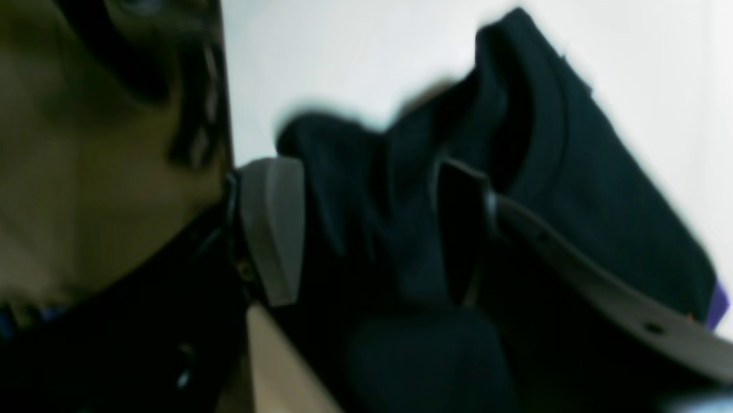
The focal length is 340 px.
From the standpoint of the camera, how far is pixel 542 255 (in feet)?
0.22

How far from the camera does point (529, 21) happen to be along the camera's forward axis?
0.25 meters

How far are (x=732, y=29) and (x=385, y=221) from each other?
14.57 inches

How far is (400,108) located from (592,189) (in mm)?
145

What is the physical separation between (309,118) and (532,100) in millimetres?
144

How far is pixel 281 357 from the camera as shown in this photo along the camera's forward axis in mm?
184

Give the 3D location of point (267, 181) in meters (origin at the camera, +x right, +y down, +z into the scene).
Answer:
(-0.025, -0.006, 0.086)

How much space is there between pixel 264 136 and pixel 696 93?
0.34 metres

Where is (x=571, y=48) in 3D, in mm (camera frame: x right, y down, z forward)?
(153, -118, 255)

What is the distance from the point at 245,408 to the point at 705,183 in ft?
1.17

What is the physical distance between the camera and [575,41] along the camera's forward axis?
0.26m

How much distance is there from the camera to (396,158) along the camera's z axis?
19.0cm

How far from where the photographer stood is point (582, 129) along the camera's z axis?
24.3 centimetres

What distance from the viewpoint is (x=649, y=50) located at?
271 mm

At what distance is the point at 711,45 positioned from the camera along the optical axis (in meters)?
0.29

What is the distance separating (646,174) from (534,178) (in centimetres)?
11.2

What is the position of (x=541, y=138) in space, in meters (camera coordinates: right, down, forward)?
(0.107, -0.041, 0.210)

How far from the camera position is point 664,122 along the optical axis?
0.26 meters
